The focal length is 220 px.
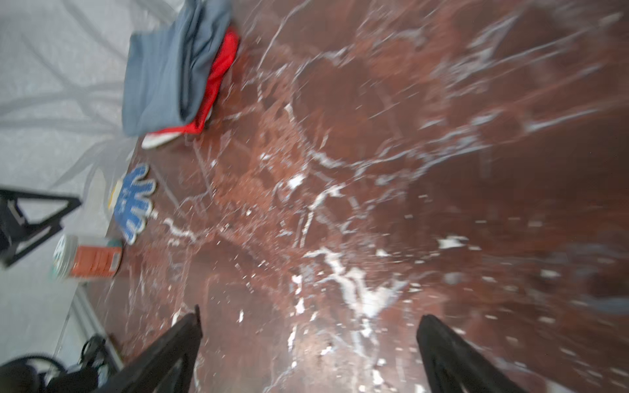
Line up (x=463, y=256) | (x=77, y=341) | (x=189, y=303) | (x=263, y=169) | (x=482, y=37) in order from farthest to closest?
1. (x=77, y=341)
2. (x=189, y=303)
3. (x=263, y=169)
4. (x=482, y=37)
5. (x=463, y=256)

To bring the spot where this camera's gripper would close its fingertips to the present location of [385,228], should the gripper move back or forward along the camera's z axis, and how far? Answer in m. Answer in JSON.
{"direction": "forward", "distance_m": 0.095}

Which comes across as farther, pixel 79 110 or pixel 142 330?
pixel 79 110

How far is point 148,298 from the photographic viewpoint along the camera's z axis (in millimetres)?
376

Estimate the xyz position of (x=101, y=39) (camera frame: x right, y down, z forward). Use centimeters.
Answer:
(-51.0, -37.0, 55.0)

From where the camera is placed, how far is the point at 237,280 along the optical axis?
27.1cm

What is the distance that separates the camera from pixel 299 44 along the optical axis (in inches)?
11.98

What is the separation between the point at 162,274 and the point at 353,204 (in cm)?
34.5

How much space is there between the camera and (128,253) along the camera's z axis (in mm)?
456

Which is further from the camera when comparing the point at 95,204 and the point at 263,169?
the point at 95,204

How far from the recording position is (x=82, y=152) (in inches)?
21.75

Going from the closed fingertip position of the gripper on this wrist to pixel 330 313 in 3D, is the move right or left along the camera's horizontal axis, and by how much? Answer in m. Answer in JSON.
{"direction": "right", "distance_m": 0.022}

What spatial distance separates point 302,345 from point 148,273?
1.091 ft

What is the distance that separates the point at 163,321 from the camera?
335 millimetres

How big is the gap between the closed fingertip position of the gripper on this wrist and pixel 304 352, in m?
0.14

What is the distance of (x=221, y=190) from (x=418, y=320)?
28.4 cm

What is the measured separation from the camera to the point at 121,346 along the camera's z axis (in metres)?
0.39

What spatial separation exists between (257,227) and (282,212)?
0.04m

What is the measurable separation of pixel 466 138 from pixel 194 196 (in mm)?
367

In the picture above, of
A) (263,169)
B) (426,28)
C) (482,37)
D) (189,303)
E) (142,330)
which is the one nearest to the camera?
(482,37)

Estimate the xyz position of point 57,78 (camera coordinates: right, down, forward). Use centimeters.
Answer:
(-56.9, -25.7, 50.4)

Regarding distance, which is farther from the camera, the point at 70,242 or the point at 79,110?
the point at 79,110

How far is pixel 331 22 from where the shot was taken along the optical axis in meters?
0.28

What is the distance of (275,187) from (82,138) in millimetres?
602

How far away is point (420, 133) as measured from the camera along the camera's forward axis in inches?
7.53

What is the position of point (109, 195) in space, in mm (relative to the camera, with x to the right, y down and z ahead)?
(-539, -7, 606)

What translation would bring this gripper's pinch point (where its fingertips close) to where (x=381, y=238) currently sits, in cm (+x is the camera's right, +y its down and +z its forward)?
(6.5, -1.8, 9.5)
